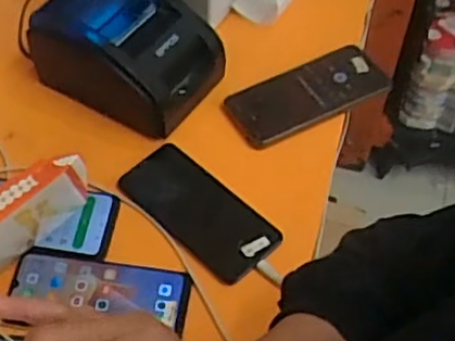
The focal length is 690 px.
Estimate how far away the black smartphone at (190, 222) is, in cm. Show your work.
Opposite edges: (142, 160), (258, 264)
Physical size across the view ≈ 15.4 cm
Apparent size = √((258 - 142)² + (264 - 160)²) = 156 px
Depth = focal length · physical size / apparent size = 690 · 15.4 / 156 = 68.1 cm
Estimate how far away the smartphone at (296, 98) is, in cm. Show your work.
Opposite edges: (235, 127), (378, 66)
Physical size across the view ≈ 16.6 cm
Apparent size = √((378 - 235)² + (127 - 66)²) = 155 px
Depth = focal length · physical size / apparent size = 690 · 16.6 / 155 = 73.9 cm
